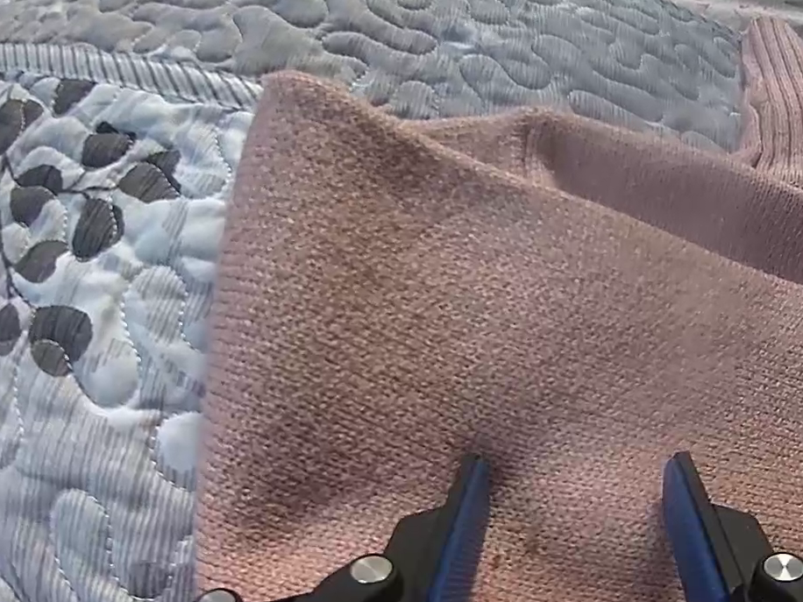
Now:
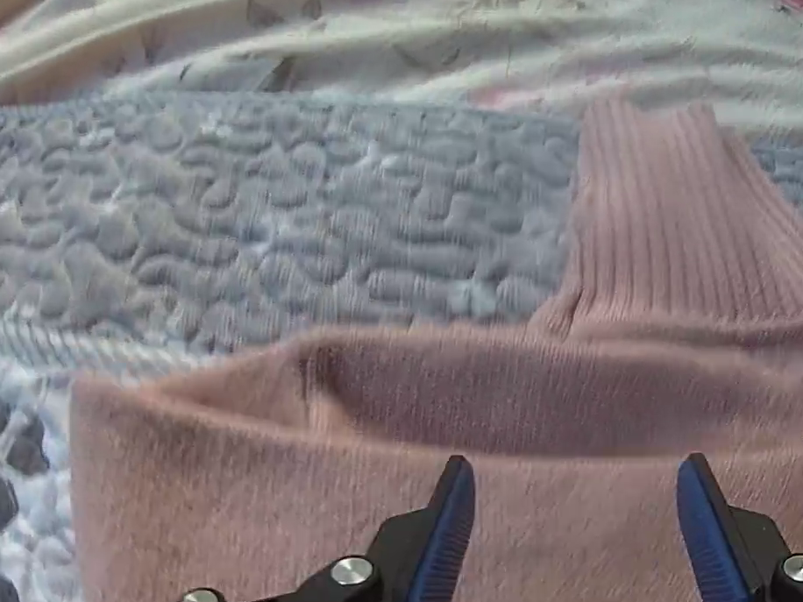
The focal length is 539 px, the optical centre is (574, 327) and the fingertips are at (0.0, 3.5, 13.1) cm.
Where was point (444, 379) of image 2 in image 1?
[659, 181]
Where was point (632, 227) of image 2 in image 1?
out of view
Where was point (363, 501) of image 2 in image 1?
[595, 254]
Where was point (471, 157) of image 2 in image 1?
[655, 29]
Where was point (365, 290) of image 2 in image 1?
[568, 102]
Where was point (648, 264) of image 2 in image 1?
out of view
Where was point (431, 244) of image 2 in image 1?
[627, 85]
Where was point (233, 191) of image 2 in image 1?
out of view
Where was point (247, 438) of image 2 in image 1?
[475, 174]
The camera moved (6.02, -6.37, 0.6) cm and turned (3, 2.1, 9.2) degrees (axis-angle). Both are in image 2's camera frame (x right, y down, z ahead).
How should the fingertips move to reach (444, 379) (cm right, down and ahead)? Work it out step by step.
In image 1: (659, 181)
Lens distortion: small
Corrected for the turn = (659, 181) rotated by (-3, -2.1, -9.2) degrees = (616, 201)
Parallax in y = 201 - 379 = -178 px
Pixels from centre = 201 - 327 = -126 px
Depth = (focal length * move down - pixels from centre * move ahead) / parallax = (539 * (-6.37) - (-126) * 0.6) / (-178) = (-3433.43 - (-75.6)) / (-178) = -3357.83 / (-178) = 18.9 cm
Right of the camera = (x - centre x) * depth / focal length = (444 - 574) * 18.9 / 539 = -4.6 cm
Down from the camera = (y - centre y) * depth / focal length = (379 - 327) * 18.9 / 539 = 1.8 cm
Offset = (right, down, depth) - fingertips = (-4.6, 1.8, 18.9) - (0.0, 3.5, 13.1) = (-4.6, -1.7, 5.8) cm
Would closing now pinch that exact spot? no
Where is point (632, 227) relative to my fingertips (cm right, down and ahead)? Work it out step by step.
In image 1: out of view, so can't triangulate
Estimated depth: about 23.5 cm
Right of the camera: about 2.6 cm
Down from the camera: about -4.5 cm
Offset = (right, down, depth) - fingertips = (2.6, -4.5, 23.5) - (0.0, 3.5, 13.1) = (2.6, -8.0, 10.4) cm
Would closing now pinch that exact spot? no
